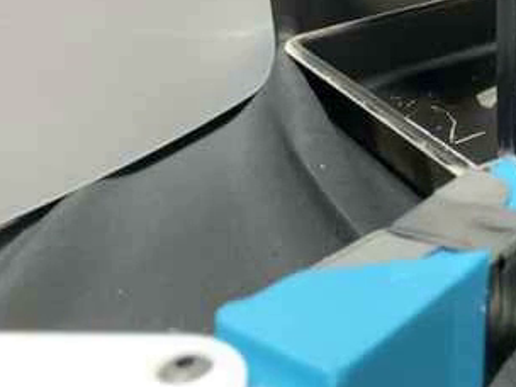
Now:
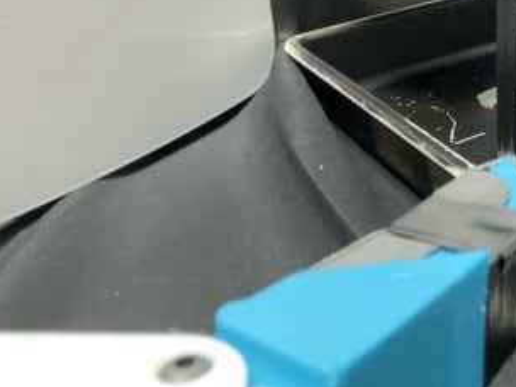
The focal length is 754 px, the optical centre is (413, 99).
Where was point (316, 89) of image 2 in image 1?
[317, 89]
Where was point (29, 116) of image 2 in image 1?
[31, 116]
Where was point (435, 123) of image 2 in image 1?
[435, 122]
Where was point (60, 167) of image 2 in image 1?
[61, 167]
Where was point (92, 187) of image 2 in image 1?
[93, 187]
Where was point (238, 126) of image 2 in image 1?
[238, 126]
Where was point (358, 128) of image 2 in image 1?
[359, 127]
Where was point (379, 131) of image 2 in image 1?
[380, 131]
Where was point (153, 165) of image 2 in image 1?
[154, 165]
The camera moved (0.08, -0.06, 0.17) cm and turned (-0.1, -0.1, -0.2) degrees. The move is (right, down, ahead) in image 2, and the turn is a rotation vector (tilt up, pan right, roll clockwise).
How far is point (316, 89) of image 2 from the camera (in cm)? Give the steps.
Match in image 1: (317, 89)
Lens distortion: small
Corrected for the turn = (317, 89) rotated by (0.1, 0.1, 0.2) degrees = (318, 87)
Disparity in x = 318 - 316 = 2 px, too small to triangulate
Depth ≈ 44.8 cm
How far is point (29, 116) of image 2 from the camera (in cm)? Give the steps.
Match in image 1: (31, 116)
Lens distortion: too large to triangulate
Depth ≈ 37.4 cm
